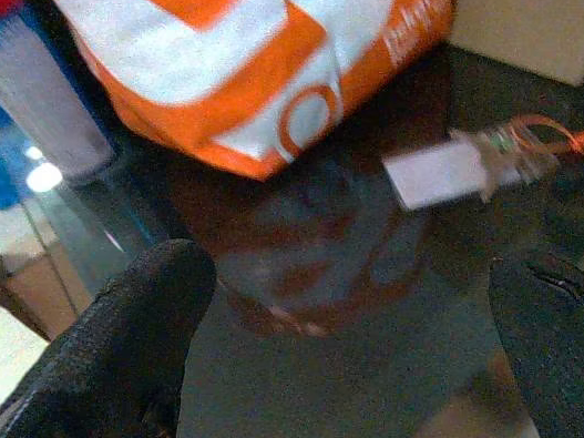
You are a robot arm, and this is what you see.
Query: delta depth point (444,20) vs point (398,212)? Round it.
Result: About 10 cm
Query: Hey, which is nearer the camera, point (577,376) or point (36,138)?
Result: Point (577,376)
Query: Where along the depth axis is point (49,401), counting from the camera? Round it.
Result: About 6 cm
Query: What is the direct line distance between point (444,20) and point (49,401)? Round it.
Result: About 45 cm
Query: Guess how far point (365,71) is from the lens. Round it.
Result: About 38 cm
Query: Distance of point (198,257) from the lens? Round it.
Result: About 10 cm
